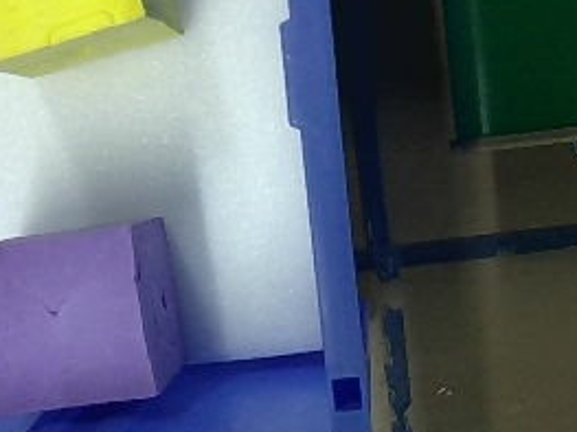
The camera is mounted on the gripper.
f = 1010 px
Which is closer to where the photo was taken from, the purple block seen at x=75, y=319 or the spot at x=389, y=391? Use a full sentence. In the depth comparison of the purple block seen at x=75, y=319 and the spot at x=389, y=391, the closer one is the purple block seen at x=75, y=319.
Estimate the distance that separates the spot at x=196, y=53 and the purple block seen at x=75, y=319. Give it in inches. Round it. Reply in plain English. Straight-line distance, the spot at x=196, y=53 to the purple block seen at x=75, y=319: 5 inches.
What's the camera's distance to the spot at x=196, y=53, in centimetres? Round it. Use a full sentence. The spot at x=196, y=53 has a depth from the camera of 40 centimetres.
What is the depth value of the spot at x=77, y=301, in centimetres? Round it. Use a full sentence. The estimated depth of the spot at x=77, y=301 from the camera is 35 centimetres.
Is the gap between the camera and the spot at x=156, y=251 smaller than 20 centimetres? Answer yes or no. no
